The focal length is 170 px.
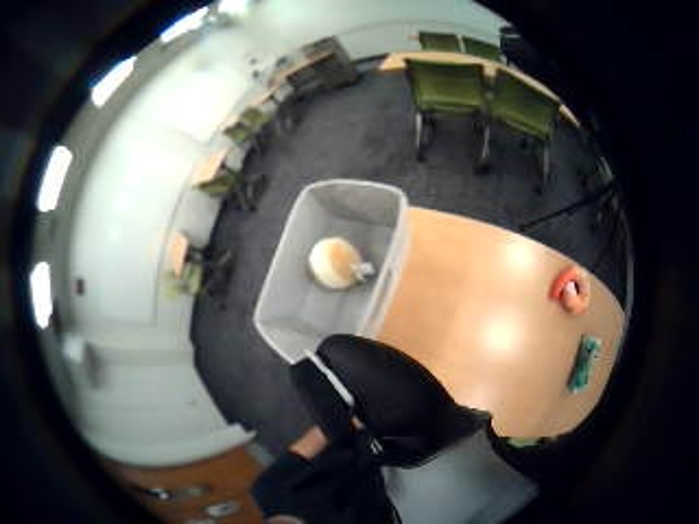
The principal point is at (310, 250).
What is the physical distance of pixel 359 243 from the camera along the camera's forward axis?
0.41m

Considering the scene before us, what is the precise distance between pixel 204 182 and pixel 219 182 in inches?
9.98

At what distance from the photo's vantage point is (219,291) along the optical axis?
6.776 feet

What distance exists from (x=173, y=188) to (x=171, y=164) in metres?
0.38

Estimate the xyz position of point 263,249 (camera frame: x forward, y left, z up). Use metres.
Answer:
(1.793, 0.514, 0.011)

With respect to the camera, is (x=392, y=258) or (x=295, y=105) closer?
(x=392, y=258)

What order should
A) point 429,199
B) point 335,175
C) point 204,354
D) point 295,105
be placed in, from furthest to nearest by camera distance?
1. point 295,105
2. point 204,354
3. point 335,175
4. point 429,199

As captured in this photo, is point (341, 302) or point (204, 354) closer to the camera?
point (341, 302)

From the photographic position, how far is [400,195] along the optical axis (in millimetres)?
249

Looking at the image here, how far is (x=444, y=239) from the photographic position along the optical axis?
326 mm

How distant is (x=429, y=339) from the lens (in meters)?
0.29

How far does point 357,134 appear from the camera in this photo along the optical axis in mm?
1561

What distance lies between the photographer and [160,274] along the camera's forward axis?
204.6cm

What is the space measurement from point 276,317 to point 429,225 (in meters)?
0.43

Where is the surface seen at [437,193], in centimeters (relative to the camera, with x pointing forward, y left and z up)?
(100.7, -92.1, 42.0)

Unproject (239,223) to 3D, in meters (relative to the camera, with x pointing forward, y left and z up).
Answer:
(2.195, 0.979, 0.373)

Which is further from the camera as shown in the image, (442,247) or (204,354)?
(204,354)

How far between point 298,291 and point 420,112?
152.6 centimetres

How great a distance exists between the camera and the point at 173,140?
178.3cm

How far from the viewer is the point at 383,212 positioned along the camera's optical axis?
0.33 meters

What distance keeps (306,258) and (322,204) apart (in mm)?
141

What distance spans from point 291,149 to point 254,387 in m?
2.90

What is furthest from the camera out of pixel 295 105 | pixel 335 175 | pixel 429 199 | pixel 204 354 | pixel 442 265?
pixel 295 105
